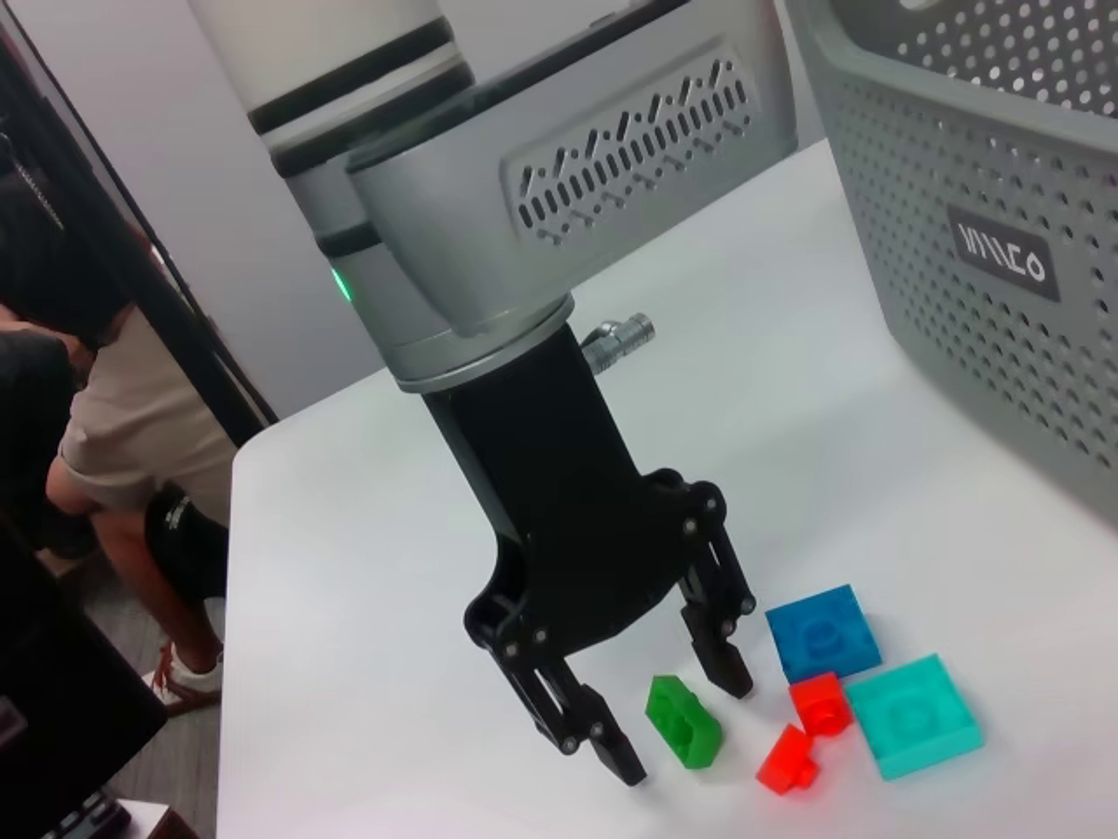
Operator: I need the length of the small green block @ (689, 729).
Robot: About 1.3 inches.
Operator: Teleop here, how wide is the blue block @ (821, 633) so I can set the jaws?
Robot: About 1.2 inches.
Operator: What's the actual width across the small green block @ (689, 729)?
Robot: About 0.7 inches.
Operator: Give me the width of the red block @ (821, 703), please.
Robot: About 0.6 inches.
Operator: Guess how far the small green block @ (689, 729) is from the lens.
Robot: About 14.0 inches.
